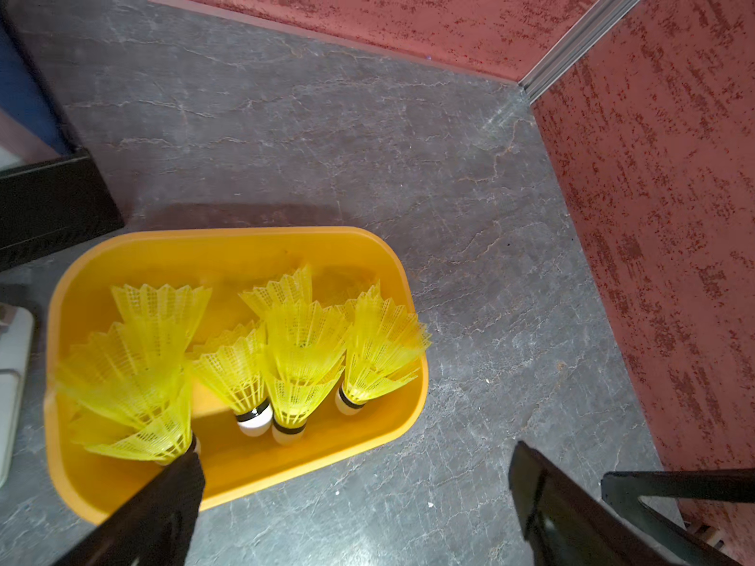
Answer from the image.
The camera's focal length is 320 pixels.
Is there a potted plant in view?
No, there is no potted plant in view.

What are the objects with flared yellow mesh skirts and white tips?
Badminton shuttlecocks

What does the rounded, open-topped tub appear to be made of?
Plastic

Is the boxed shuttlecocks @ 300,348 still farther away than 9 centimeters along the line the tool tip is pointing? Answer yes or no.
Yes.

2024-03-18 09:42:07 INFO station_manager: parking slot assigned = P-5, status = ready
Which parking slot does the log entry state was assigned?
P-5

